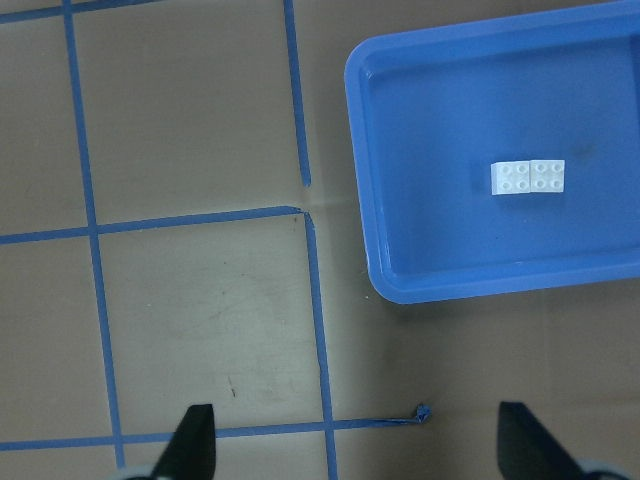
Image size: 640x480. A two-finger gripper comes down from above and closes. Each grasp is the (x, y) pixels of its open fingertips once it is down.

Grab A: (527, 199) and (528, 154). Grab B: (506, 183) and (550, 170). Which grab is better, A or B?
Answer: A

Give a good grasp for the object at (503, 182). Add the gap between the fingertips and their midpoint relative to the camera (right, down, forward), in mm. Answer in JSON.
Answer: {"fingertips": [[523, 151], [524, 202]], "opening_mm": 52, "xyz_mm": [205, -64, 475]}

